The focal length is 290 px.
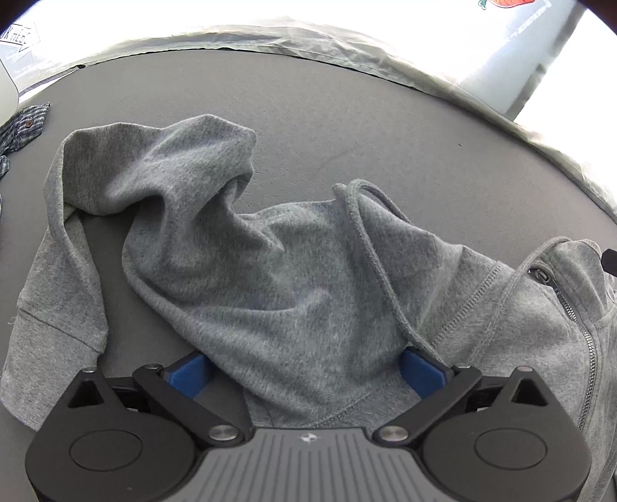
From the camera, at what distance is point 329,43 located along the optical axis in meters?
0.257

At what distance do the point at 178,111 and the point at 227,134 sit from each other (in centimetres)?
15.8

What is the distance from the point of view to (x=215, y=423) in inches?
2.53

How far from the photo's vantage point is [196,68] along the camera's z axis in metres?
0.250

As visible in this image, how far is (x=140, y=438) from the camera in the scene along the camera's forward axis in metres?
0.052

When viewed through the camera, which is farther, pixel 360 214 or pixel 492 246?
pixel 492 246

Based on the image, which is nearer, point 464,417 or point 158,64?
point 464,417

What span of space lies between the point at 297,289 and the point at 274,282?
1.2cm

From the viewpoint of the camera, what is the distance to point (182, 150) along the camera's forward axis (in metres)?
0.125

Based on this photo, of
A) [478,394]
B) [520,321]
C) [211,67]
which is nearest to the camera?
[478,394]

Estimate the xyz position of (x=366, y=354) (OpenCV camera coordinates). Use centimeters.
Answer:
(2.8, 3.5, 13.4)

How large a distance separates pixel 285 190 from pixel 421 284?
0.113 meters

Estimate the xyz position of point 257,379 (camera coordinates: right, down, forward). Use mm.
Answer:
(-23, 45, 126)

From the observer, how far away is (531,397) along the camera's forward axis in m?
0.068

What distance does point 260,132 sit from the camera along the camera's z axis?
8.41 inches

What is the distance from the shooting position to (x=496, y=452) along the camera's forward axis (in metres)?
0.046

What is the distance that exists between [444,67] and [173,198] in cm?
33.8
